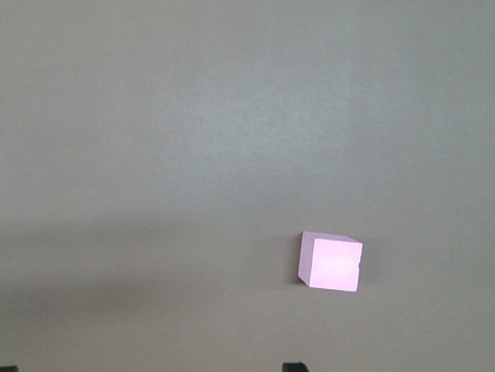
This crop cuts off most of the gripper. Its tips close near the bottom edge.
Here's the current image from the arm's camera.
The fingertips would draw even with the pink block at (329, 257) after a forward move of 0.38 metres.
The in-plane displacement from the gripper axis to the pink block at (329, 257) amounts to 0.20 metres right and 0.05 metres down.
